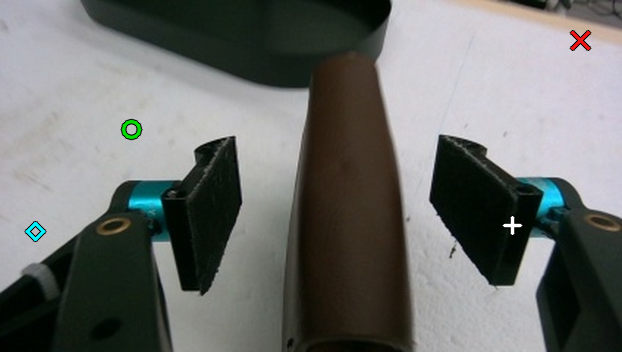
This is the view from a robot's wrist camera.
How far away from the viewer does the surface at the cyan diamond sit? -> Roughly 16.3 cm.
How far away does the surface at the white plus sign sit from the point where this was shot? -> About 7.8 cm from the camera.
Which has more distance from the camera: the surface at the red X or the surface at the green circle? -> That's the surface at the red X.
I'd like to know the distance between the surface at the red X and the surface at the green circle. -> About 37.5 cm.
